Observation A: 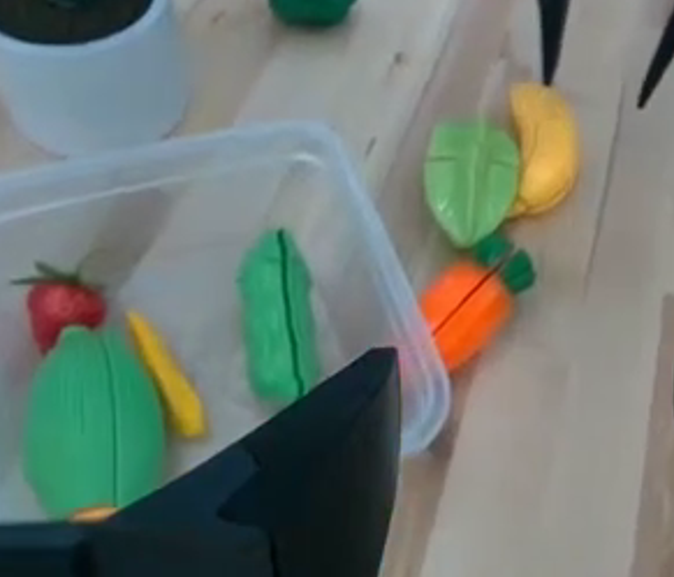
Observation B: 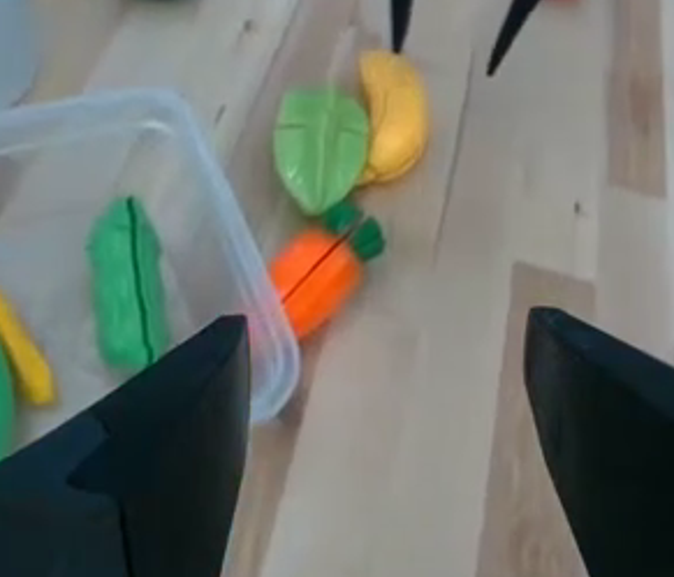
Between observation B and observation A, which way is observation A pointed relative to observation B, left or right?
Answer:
left
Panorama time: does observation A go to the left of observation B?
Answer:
yes
